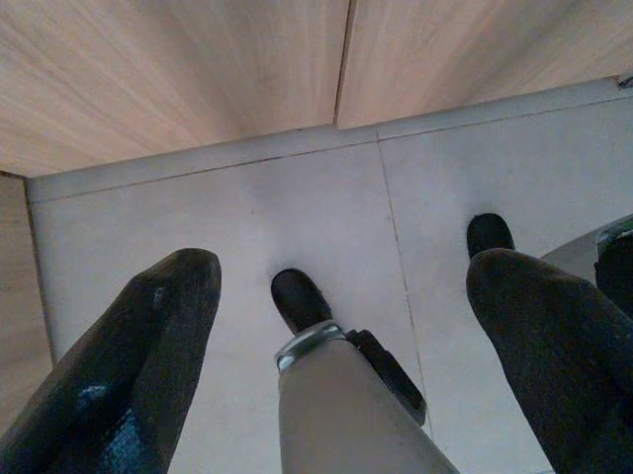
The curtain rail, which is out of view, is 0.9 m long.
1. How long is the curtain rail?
0.9 m
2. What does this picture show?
It shows a downward view of a pale tiled floor beside wood-look panels, with two dark gripper fingers in the foreground and grey and black parts below.
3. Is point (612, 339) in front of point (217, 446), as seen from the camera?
Yep
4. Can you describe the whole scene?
The camera looks down at a light tiled floor with wood-look panels along the top. Two dark gripper fingers reach in from the lower left and lower right. Between them is a grey, leg-like part with a shiny metal band and a black rounded end, and a similar black end is partly visible on the right.
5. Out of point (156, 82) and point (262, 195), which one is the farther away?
point (262, 195)
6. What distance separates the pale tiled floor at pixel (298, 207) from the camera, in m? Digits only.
0.655
